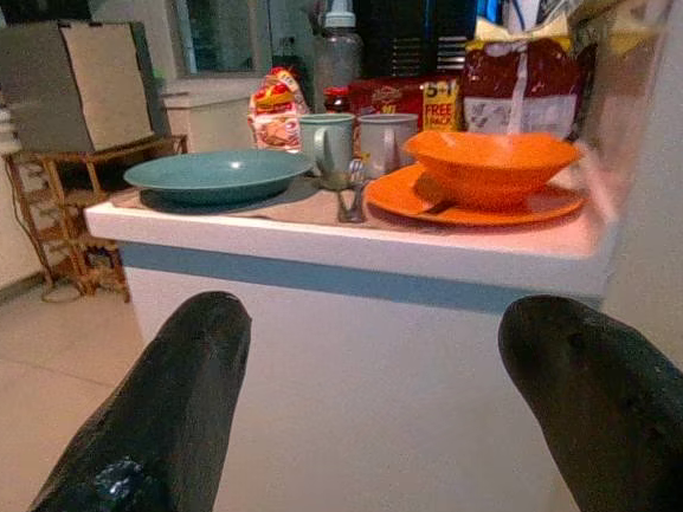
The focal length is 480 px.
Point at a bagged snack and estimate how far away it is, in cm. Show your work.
Position in the image: (277, 103)
Endpoints: (250, 106), (308, 110)
Size in pixels = sqrt((308 - 250)^2 + (110 - 106)^2) = 58 px
Actual size: about 9.8 cm
Depth = focal length * actual size / size in pixels = 480 * 9.8 / 58 = 81.1 cm
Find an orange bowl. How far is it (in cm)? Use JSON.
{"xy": [466, 174], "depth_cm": 44.9}
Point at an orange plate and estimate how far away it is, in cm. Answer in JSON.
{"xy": [406, 192], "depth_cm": 55.0}
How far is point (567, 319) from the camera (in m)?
0.084
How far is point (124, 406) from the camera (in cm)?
6.4
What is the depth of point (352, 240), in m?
0.445
